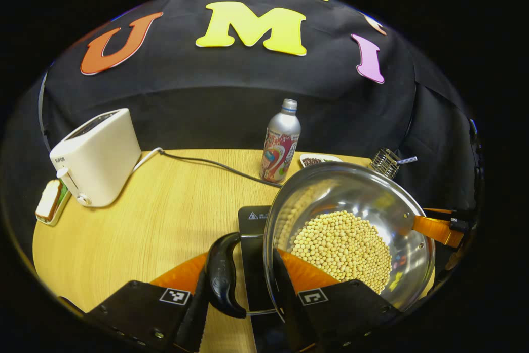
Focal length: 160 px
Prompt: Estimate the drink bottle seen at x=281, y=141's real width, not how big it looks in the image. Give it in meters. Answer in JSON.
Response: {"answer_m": 0.059}

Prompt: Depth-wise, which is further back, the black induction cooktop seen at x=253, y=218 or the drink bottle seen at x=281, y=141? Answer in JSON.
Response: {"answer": "drink bottle"}

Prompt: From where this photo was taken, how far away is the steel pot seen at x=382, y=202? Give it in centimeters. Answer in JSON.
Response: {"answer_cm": 19.9}

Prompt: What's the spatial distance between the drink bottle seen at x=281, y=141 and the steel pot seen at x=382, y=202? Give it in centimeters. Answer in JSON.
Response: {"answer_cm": 21.2}

